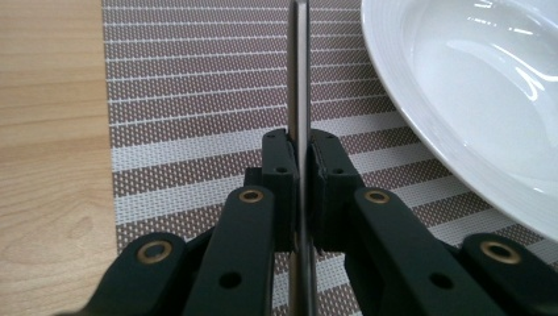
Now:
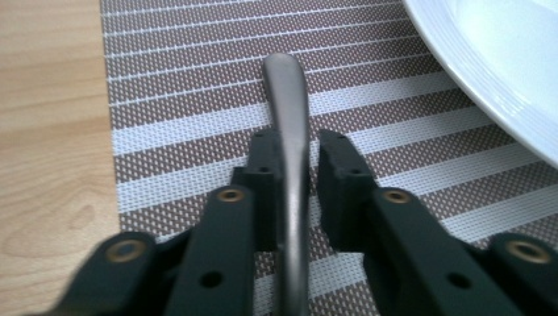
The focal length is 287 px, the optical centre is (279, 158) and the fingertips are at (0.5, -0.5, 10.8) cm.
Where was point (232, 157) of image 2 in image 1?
[220, 177]
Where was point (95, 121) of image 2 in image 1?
[95, 139]
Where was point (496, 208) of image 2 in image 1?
[442, 228]
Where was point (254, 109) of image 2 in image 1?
[241, 136]
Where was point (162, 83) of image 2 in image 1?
[159, 107]
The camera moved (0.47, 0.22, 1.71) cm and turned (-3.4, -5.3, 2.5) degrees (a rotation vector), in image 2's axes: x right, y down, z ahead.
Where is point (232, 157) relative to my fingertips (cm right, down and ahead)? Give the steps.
Match in image 1: (220, 177)
Lens distortion: small
Without the rotation = (220, 177) rotated by (3.4, 5.3, -2.5) degrees = (248, 162)
Disparity in x = 248 − 232 = 16 px
Pixels from centre = 248 − 279 = -31 px
Depth = (focal length × move right − pixels from centre × move ahead) / disparity = (287 × 0.47 − (-31) × 1.71) / 16 = (134.89 − (-53.01)) / 16 = 187.9 / 16 = 11.7 cm
Right of the camera = (x − centre x) × depth / focal length = (232 − 279) × 11.7 / 287 = -1.9 cm
Down from the camera = (y − centre y) × depth / focal length = (157 − 158) × 11.7 / 287 = 0.0 cm
From the fingertips = (right, down, depth) − fingertips = (-1.9, 0.0, 11.7) − (0.5, -0.5, 10.8) = (-2.4, 0.5, 0.9) cm
Would the fingertips close on that exact spot? maybe
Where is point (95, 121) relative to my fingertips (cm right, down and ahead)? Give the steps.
Match in image 1: (95, 139)
Lens distortion: small
Without the rotation = (95, 139) rotated by (3.4, 5.3, -2.5) degrees = (129, 130)
Disparity in x = 129 − 95 = 34 px
Pixels from centre = 129 − 279 = -150 px
Depth = (focal length × move right − pixels from centre × move ahead) / disparity = (287 × 0.47 − (-150) × 1.71) / 34 = (134.89 − (-256.5)) / 34 = 391.39 / 34 = 11.5 cm
Right of the camera = (x − centre x) × depth / focal length = (95 − 279) × 11.5 / 287 = -7.4 cm
Down from the camera = (y − centre y) × depth / focal length = (121 − 158) × 11.5 / 287 = -1.5 cm
From the fingertips = (right, down, depth) − fingertips = (-7.4, -1.5, 11.5) − (0.5, -0.5, 10.8) = (-7.9, -1.0, 0.7) cm
Would the fingertips close on that exact spot? no
